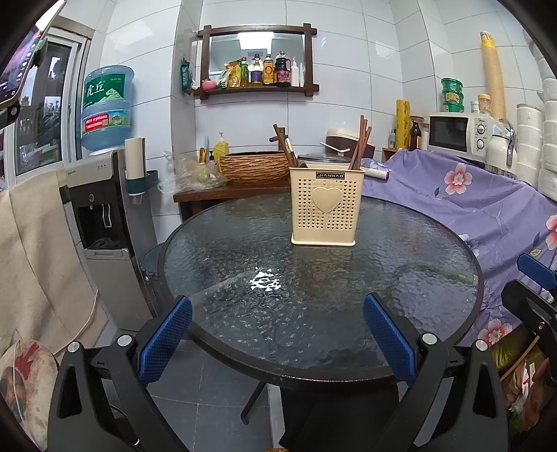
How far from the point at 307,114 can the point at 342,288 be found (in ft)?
4.097

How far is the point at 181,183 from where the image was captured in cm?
90.3

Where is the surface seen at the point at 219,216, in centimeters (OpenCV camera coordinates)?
(-17.1, -5.0, 61.0)

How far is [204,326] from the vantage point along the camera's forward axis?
0.242m

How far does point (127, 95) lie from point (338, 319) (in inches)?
43.47

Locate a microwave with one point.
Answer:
(460, 134)

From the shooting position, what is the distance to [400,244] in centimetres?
42.8

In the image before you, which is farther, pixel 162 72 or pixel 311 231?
pixel 162 72

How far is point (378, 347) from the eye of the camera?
0.668 feet

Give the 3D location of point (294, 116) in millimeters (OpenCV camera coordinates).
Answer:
(104, -747, 1217)

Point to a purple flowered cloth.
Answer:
(469, 202)

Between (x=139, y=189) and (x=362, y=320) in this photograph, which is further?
(x=139, y=189)

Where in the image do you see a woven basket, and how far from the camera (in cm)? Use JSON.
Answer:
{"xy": [254, 167], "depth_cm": 91.9}

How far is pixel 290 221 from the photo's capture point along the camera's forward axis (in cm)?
56.4

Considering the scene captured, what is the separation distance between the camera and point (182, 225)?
54.8cm

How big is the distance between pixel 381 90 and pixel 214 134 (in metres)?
1.218

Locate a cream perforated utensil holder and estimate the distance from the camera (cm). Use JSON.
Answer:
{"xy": [327, 205], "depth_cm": 39.5}

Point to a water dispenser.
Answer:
[104,216]

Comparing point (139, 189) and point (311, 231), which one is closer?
point (311, 231)

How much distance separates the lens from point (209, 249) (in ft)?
1.412

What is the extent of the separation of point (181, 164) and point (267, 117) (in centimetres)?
64.1

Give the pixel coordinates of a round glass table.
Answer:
[313, 312]

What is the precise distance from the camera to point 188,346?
3.033 feet
